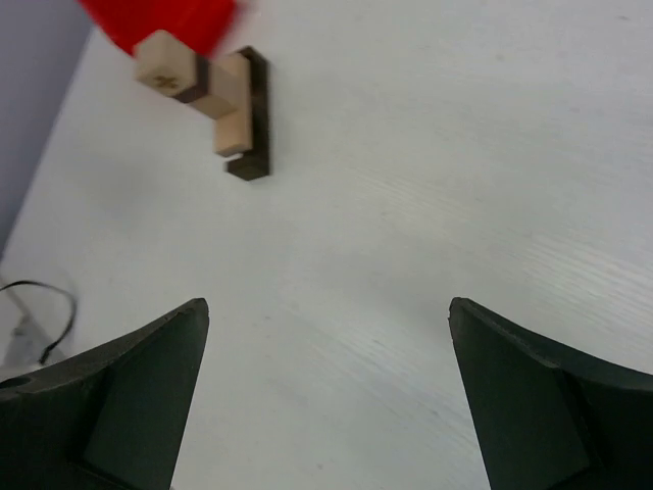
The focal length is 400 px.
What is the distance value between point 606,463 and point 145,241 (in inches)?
17.12

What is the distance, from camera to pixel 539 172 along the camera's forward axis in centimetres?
25.6

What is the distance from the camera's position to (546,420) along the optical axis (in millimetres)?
84

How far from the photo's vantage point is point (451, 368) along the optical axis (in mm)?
264

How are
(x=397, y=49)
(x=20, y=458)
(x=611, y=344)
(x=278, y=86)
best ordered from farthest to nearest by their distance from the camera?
(x=278, y=86)
(x=397, y=49)
(x=611, y=344)
(x=20, y=458)

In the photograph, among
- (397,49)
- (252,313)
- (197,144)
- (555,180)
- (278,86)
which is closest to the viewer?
(555,180)

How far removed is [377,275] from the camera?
299 mm

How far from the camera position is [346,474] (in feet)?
0.937

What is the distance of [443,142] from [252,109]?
0.564ft

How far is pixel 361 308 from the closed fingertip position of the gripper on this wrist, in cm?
15.5

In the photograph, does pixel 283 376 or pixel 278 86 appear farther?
pixel 278 86

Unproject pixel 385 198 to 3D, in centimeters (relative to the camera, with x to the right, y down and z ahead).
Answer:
(3.8, -4.0, 30.5)

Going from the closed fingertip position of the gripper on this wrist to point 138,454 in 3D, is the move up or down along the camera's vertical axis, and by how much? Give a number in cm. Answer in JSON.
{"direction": "down", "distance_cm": 3.1}

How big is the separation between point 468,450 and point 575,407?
0.675 feet

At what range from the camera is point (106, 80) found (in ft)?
1.664

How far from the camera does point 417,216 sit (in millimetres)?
291

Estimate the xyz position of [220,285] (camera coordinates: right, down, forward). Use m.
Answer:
(-0.104, 0.031, 0.368)

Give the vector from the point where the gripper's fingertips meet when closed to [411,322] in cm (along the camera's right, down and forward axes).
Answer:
(5.5, 3.2, 13.2)

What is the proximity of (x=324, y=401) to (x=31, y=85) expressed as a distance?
23.54 inches

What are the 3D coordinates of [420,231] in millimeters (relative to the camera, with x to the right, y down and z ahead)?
(62, -14, 288)

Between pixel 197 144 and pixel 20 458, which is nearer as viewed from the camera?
pixel 20 458

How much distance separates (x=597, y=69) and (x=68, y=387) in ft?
1.006

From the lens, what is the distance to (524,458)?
0.093 m

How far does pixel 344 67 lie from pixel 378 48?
0.032m

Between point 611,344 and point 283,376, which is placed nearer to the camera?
point 611,344

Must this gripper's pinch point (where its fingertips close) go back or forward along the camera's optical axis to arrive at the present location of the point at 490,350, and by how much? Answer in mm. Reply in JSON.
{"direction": "back", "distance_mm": 37}

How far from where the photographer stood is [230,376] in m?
0.348
